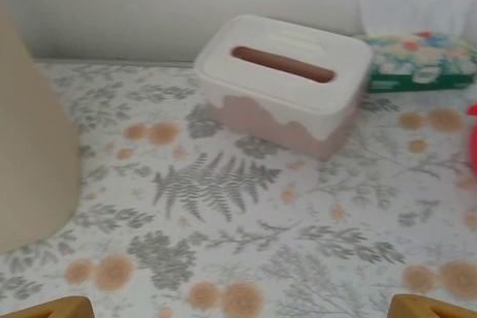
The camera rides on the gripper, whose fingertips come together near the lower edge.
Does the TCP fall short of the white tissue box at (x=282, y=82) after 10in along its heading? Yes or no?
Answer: Yes.
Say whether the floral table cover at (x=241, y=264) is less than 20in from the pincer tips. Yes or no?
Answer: Yes.
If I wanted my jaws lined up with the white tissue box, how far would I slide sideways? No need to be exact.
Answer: Right: 2in.
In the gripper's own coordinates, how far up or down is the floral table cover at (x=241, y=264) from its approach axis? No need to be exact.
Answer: Down: 8in.
